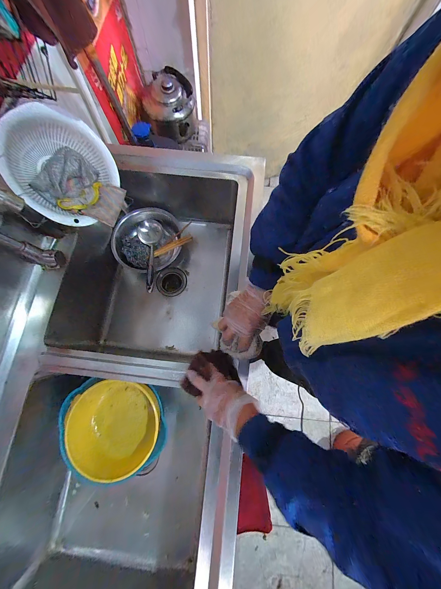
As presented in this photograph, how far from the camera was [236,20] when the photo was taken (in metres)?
0.645

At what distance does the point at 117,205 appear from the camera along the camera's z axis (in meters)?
0.514

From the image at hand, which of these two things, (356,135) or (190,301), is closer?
(356,135)

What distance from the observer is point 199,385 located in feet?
1.276

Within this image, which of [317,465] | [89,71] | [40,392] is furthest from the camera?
[89,71]

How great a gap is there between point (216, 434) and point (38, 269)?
22.10 inches

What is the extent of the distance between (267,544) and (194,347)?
1162 millimetres

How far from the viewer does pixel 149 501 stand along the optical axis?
57.8 cm

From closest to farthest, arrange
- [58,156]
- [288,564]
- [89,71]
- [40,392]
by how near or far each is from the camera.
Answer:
[58,156], [40,392], [89,71], [288,564]

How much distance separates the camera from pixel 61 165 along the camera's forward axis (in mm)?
474

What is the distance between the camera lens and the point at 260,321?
38.1 cm

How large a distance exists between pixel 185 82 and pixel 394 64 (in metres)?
1.040

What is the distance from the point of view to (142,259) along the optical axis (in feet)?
2.298

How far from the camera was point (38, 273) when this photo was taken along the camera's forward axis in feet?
1.612

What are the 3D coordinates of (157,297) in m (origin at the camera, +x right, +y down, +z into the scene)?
(-0.222, 0.009, 0.710)

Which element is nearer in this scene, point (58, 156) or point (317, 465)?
point (317, 465)

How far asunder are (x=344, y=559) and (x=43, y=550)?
2.473 feet

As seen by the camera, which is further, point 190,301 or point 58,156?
point 190,301

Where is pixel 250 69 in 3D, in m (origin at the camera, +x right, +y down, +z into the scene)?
(0.114, -0.863, 0.776)

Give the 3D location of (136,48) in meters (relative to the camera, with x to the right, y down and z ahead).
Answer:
(-0.320, -0.941, 0.775)

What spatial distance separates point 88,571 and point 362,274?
2.928 ft

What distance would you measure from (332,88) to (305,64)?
176mm

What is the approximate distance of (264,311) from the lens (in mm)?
377
